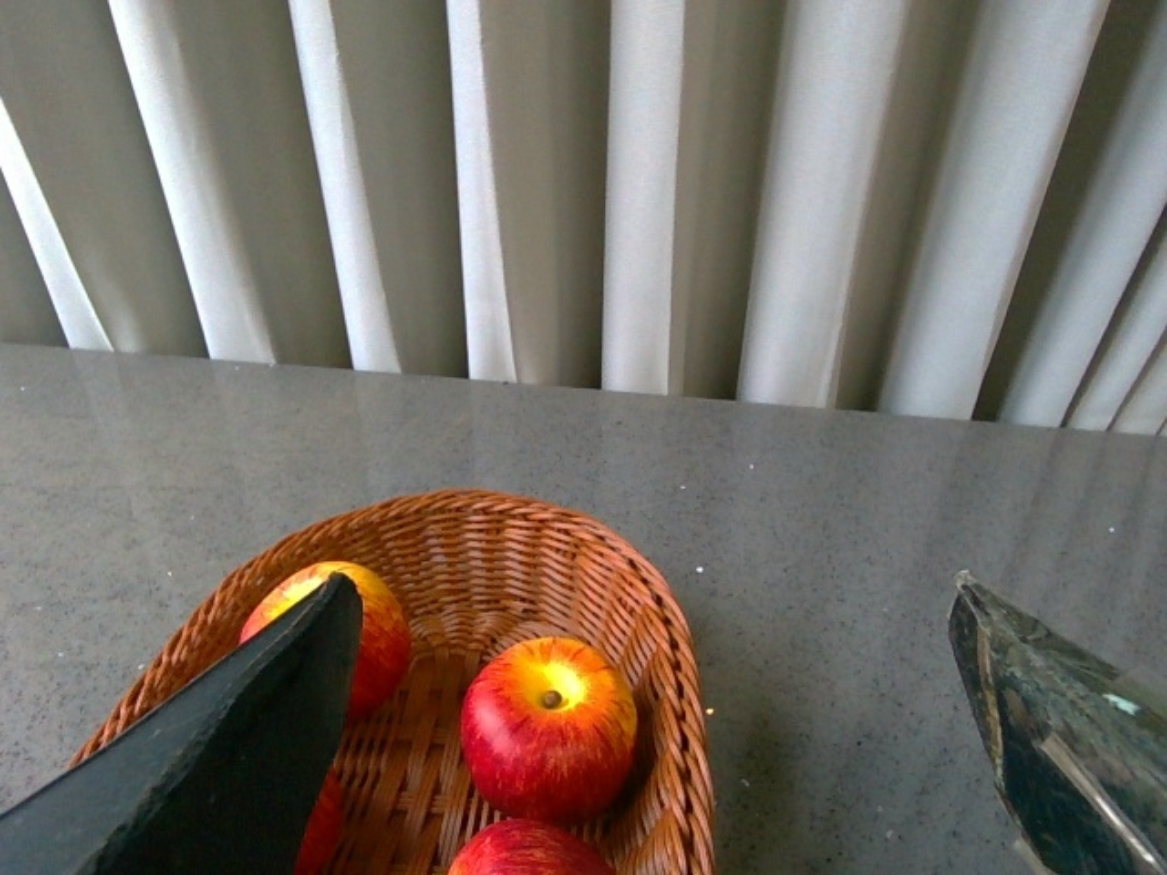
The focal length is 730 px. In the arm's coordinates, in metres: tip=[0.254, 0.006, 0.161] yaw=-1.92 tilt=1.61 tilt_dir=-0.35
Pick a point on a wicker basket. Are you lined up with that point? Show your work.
Wicker basket: at (487, 569)
Going straight down, the gripper lands: below the picture
Gap right in the picture ≈ -0.058 m
Gap up in the picture ≈ 0.259 m
Picture right, in the arm's axes = (cos(yaw), sin(yaw)) = (cos(-1.92), sin(-1.92)) = (-0.342, -0.940)
Picture up, in the arm's axes = (-sin(yaw), cos(yaw)) = (0.940, -0.342)
Move = gap right · picture right + gap up · picture up = -0.058 · (-0.342, -0.940) + 0.259 · (0.940, -0.342) = (0.263, -0.034) m
Target = tip + move = (0.254, 0.006) + (0.263, -0.034) = (0.517, -0.028) m
Length of the move = √(0.263² + (-0.034)²) = 0.265 m
Lined up (within 0.02 m)? 0.265 ≥ 0.02, so no
